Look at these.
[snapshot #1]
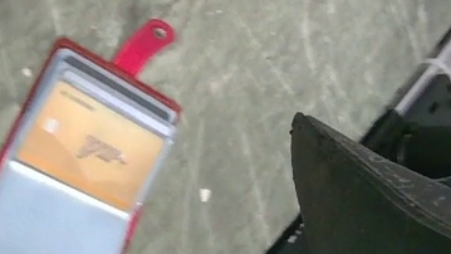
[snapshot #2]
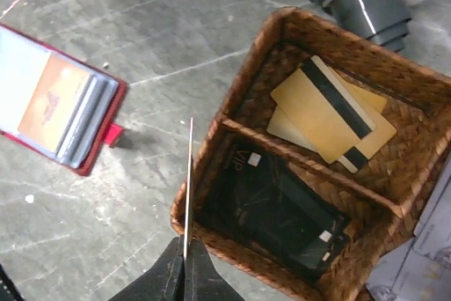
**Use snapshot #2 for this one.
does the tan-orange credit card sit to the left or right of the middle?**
left

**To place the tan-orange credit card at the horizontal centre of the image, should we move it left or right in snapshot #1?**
right

